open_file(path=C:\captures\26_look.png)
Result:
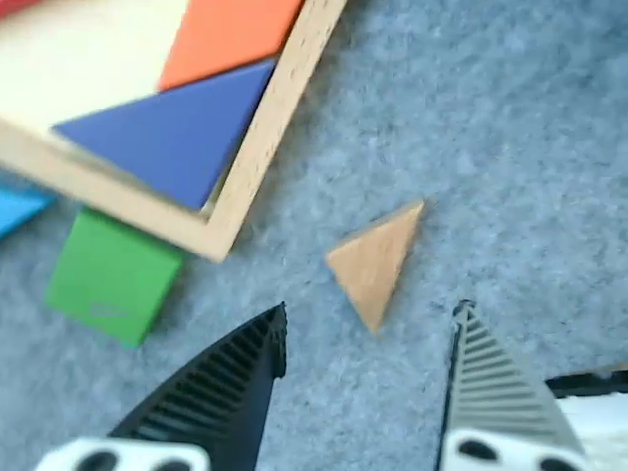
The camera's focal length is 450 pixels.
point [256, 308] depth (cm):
15.9
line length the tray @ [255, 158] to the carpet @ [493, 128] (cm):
7.0
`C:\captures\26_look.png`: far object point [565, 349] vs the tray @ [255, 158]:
point [565, 349]
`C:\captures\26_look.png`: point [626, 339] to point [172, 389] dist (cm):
15.3
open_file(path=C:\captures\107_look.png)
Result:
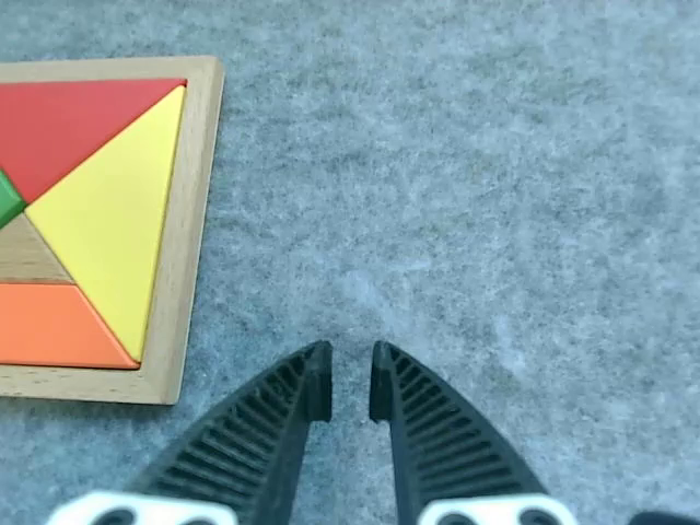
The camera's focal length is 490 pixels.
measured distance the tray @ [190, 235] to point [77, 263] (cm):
3.6
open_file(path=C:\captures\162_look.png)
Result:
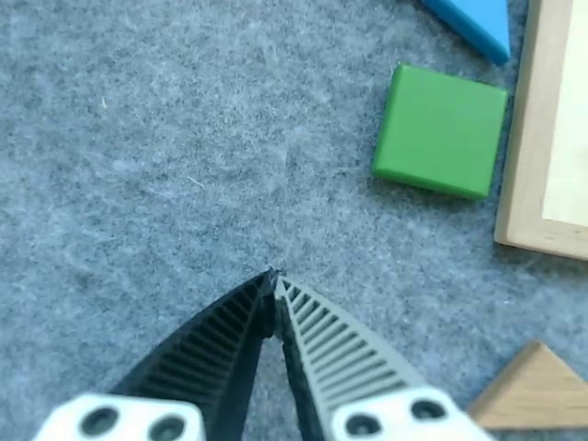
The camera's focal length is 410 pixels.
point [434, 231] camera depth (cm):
13.3
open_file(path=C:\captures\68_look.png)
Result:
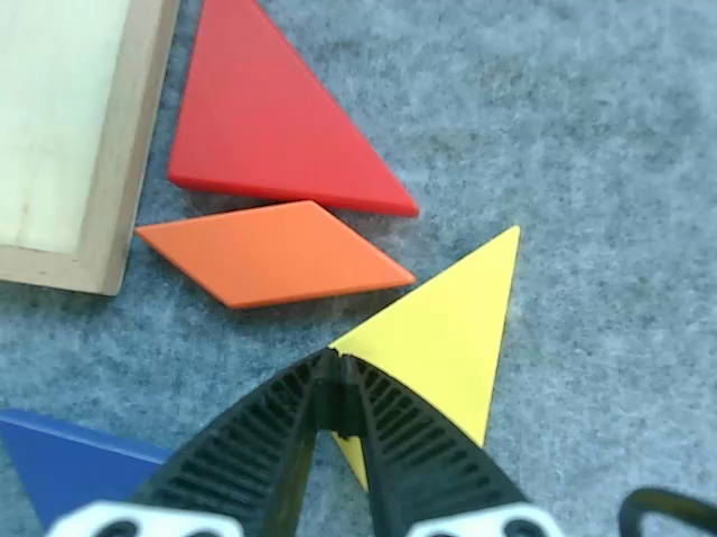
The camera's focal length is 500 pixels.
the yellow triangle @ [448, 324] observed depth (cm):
12.7
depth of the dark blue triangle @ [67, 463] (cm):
12.5
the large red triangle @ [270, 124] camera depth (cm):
13.4
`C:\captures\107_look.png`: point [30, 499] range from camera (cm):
14.7
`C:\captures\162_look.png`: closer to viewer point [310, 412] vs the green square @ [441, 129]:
point [310, 412]
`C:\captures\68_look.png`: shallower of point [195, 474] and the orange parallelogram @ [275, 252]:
point [195, 474]
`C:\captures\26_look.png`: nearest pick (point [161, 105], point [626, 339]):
point [161, 105]
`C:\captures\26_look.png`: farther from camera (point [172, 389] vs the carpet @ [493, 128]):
carpet @ [493, 128]
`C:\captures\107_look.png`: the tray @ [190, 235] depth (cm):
16.0
